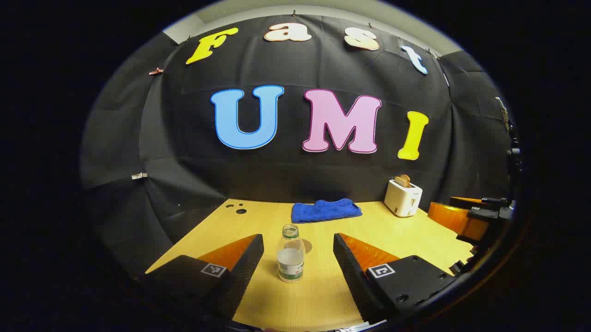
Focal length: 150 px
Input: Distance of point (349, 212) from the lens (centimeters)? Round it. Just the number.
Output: 61
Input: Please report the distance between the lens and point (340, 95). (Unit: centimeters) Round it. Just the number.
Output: 54
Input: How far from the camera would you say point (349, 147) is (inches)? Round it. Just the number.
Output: 25
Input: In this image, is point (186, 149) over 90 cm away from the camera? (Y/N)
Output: N
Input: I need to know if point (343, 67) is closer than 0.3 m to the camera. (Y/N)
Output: N
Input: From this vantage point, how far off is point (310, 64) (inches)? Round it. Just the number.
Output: 20
